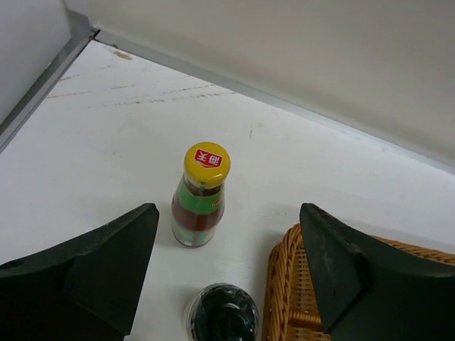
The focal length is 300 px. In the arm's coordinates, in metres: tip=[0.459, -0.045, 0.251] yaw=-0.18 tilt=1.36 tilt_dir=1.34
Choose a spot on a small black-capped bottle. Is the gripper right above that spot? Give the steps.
Small black-capped bottle: pixel (221, 320)
Spot straight below the gripper: (190, 279)
Gap right in the picture ≈ 0.020 m
Gap up in the picture ≈ -0.046 m
Picture right, in the arm's axes = (cos(yaw), sin(yaw)) = (cos(-0.18), sin(-0.18)) = (0.984, -0.179)
Picture up, in the arm's axes = (-sin(yaw), cos(yaw)) = (0.179, 0.984)
Move = gap right × picture right + gap up × picture up = 0.020 × (0.984, -0.179) + (-0.046) × (0.179, 0.984) = (0.011, -0.049) m
Target = tip + move = (0.459, -0.045) + (0.011, -0.049) = (0.470, -0.094) m
Length of the move = √(0.011² + (-0.049)²) = 0.050 m
Lined up (within 0.02 m)? 0.050 ≥ 0.02, so no
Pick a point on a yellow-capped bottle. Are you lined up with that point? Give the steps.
Yellow-capped bottle: pixel (201, 197)
Spot straight below the gripper: (190, 279)
Gap right in the picture ≈ -0.007 m (measured in the arm's xy plane; from this camera angle, the point appears right of the landing spot)
Gap up in the picture ≈ 0.042 m
Picture right, in the arm's axes = (cos(yaw), sin(yaw)) = (cos(-0.18), sin(-0.18)) = (0.984, -0.179)
Picture up, in the arm's axes = (-sin(yaw), cos(yaw)) = (0.179, 0.984)
Move = gap right × picture right + gap up × picture up = -0.007 × (0.984, -0.179) + 0.042 × (0.179, 0.984) = (0.001, 0.043) m
Target = tip + move = (0.459, -0.045) + (0.001, 0.043) = (0.460, -0.002) m
Length of the move = √(0.001² + 0.043²) = 0.043 m
Lined up (within 0.02 m)? 0.043 ≥ 0.02, so no
